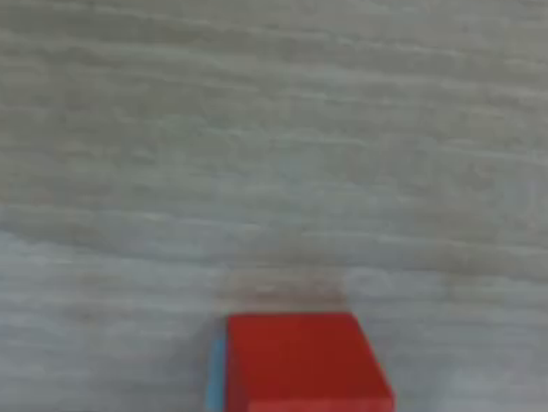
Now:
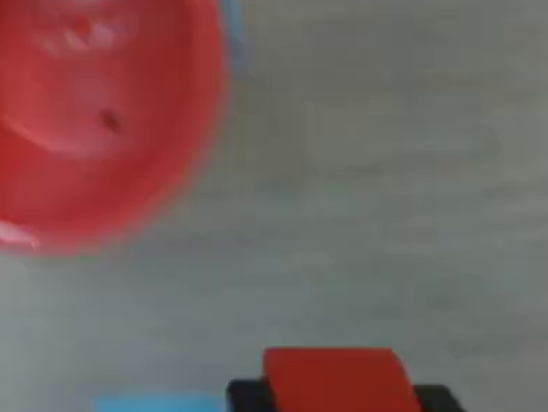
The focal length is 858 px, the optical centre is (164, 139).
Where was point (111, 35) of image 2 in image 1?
out of view
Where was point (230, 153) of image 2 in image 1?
out of view
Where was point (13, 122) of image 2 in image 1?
out of view
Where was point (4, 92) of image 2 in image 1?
out of view
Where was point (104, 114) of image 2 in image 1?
out of view
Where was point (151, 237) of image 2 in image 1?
out of view
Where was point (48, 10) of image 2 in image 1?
out of view
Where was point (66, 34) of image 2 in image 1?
out of view
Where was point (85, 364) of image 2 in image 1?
out of view
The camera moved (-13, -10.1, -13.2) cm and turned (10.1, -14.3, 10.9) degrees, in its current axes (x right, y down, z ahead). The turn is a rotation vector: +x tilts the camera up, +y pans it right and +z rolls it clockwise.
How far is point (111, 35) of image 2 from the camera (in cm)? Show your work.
Match in image 1: out of view, so can't triangulate
Depth ≈ 26.4 cm
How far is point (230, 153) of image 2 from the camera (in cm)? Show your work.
Match in image 1: out of view, so can't triangulate
Depth ≈ 27.2 cm
